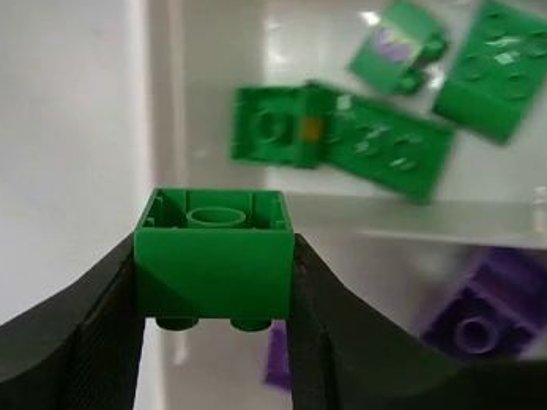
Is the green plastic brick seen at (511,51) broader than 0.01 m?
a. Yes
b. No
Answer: a
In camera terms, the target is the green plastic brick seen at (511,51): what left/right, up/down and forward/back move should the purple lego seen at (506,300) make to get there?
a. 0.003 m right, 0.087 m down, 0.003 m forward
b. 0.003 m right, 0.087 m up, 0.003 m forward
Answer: b
